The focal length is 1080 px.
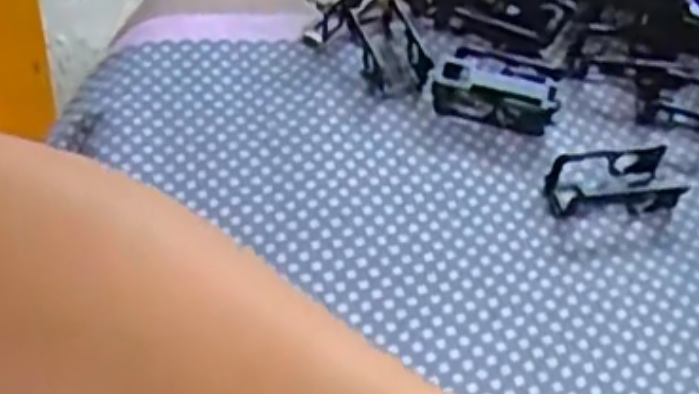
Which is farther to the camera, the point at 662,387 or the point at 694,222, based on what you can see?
the point at 694,222

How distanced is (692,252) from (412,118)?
9.8 centimetres

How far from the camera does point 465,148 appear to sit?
1.174 feet

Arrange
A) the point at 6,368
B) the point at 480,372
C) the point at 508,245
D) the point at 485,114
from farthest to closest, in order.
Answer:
the point at 485,114
the point at 508,245
the point at 480,372
the point at 6,368

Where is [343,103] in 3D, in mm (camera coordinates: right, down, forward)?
(-2, -32, 364)

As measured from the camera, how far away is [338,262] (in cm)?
32.1

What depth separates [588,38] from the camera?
0.389m

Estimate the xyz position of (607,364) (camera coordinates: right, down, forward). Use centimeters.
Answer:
(7.1, 4.6, 30.5)

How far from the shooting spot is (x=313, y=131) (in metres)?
0.354

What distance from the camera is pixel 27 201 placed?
25.2 centimetres

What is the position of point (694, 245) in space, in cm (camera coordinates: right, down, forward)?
(10.5, 1.5, 33.8)

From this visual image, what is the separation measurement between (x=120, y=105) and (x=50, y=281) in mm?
128

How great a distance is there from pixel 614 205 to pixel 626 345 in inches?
2.03

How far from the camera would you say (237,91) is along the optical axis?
14.39 inches

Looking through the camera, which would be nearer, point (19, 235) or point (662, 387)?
point (19, 235)

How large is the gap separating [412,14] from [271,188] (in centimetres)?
9.8

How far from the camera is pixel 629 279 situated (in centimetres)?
32.7

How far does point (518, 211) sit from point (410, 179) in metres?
0.035

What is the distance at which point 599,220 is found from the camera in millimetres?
340

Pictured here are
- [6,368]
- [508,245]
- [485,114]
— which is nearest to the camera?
[6,368]

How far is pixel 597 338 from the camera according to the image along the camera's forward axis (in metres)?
0.311

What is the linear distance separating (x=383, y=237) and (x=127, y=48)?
0.120 m

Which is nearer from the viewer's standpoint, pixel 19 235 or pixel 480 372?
pixel 19 235
